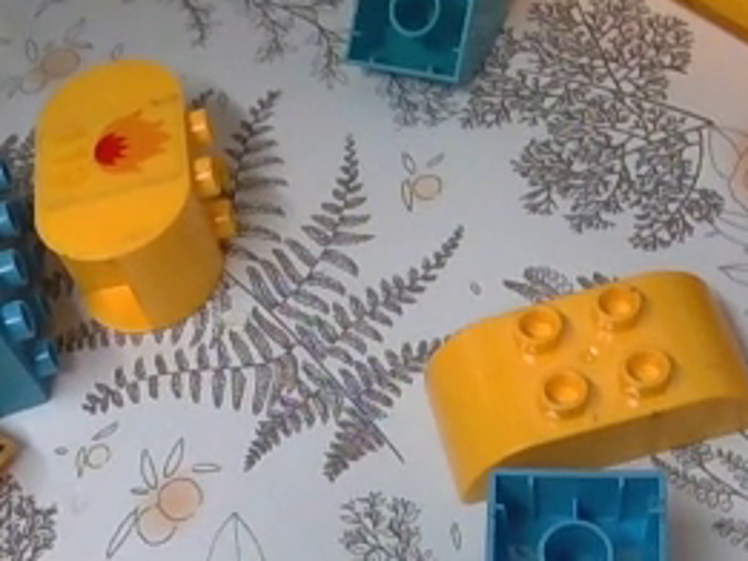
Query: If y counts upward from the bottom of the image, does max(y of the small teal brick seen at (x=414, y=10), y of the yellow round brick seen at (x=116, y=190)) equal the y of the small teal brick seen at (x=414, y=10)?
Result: yes
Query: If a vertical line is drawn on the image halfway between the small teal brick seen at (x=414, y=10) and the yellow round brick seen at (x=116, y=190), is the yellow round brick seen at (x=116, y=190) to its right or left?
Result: left
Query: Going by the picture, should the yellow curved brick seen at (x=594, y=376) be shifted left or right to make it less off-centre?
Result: left
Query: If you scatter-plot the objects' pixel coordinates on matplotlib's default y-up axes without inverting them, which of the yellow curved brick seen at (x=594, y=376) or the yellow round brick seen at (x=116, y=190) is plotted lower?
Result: the yellow round brick
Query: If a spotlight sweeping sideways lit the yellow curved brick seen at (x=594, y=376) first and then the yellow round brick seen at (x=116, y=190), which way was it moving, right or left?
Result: left
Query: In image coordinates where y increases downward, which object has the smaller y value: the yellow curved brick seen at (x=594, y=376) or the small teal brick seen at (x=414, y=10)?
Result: the small teal brick
